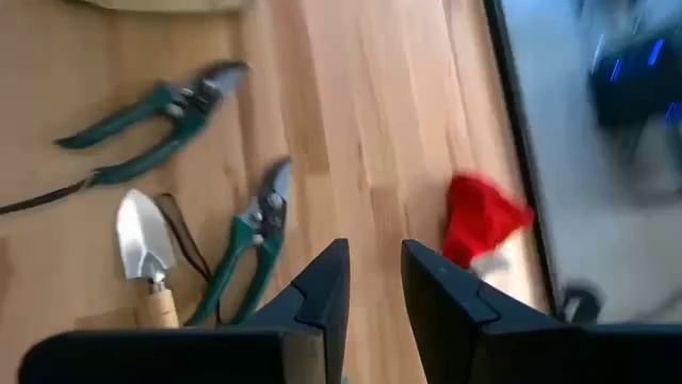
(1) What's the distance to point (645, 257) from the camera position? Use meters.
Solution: The camera is 2.79 meters from point (645, 257).
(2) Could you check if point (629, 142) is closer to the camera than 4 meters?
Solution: yep
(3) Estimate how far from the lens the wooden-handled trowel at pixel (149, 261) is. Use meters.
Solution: Maybe 0.26 meters.
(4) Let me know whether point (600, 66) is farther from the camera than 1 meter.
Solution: yep
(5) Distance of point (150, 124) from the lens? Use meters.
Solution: It's about 0.28 meters away.
